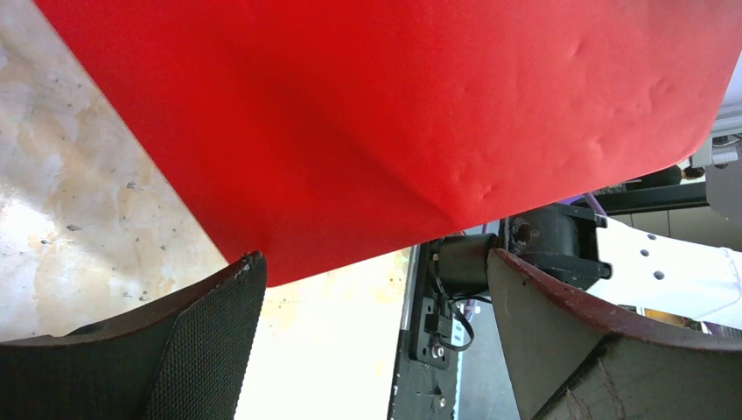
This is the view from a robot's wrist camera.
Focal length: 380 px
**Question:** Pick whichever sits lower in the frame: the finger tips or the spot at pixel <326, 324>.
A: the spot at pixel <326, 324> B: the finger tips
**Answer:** A

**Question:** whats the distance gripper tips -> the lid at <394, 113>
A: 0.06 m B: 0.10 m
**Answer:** A

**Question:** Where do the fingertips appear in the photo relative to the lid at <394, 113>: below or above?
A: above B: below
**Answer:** B

